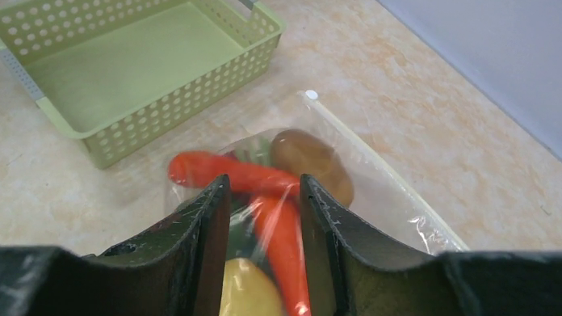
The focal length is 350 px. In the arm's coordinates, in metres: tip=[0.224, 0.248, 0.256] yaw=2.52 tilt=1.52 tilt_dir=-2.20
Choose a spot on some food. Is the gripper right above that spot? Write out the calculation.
Food: at (252, 301)
Spot straight below the gripper: (221, 301)
Offset right in the image ≈ 0.021 m
Offset up in the image ≈ -0.012 m
Image right, in the arm's axes = (cos(yaw), sin(yaw)) = (cos(2.52), sin(2.52)) = (-0.813, 0.582)
Image up, in the arm's axes = (-sin(yaw), cos(yaw)) = (-0.582, -0.813)
Move = offset right × image right + offset up × image up = 0.021 × (-0.813, 0.582) + (-0.012) × (-0.582, -0.813) = (-0.010, 0.022) m
Target = tip + move = (0.224, 0.248) + (-0.010, 0.022) = (0.214, 0.270) m
Length of the move = √((-0.010)² + 0.022²) = 0.024 m
Lined up (within 0.02 m)? 0.024 ≥ 0.02, so no
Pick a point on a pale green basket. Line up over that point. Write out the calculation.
Pale green basket: at (125, 49)
Spot straight below the gripper: (221, 301)
Offset right in the image ≈ -0.166 m
Offset up in the image ≈ 0.316 m
Image right, in the arm's axes = (cos(yaw), sin(yaw)) = (cos(2.52), sin(2.52)) = (-0.813, 0.582)
Image up, in the arm's axes = (-sin(yaw), cos(yaw)) = (-0.582, -0.813)
Move = offset right × image right + offset up × image up = -0.166 × (-0.813, 0.582) + 0.316 × (-0.582, -0.813) = (-0.049, -0.354) m
Target = tip + move = (0.224, 0.248) + (-0.049, -0.354) = (0.175, -0.106) m
Length of the move = √((-0.049)² + (-0.354)²) = 0.357 m
Lined up before the move (within 0.02 m)? 0.357 ≥ 0.02, so no
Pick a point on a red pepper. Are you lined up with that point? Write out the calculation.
Red pepper: at (275, 212)
Spot straight below the gripper: (221, 301)
Offset right in the image ≈ 0.033 m
Offset up in the image ≈ 0.050 m
Image right, in the arm's axes = (cos(yaw), sin(yaw)) = (cos(2.52), sin(2.52)) = (-0.813, 0.582)
Image up, in the arm's axes = (-sin(yaw), cos(yaw)) = (-0.582, -0.813)
Move = offset right × image right + offset up × image up = 0.033 × (-0.813, 0.582) + 0.050 × (-0.582, -0.813) = (-0.056, -0.021) m
Target = tip + move = (0.224, 0.248) + (-0.056, -0.021) = (0.168, 0.227) m
Length of the move = √((-0.056)² + (-0.021)²) = 0.060 m
Lined up (within 0.02 m)? 0.060 ≥ 0.02, so no
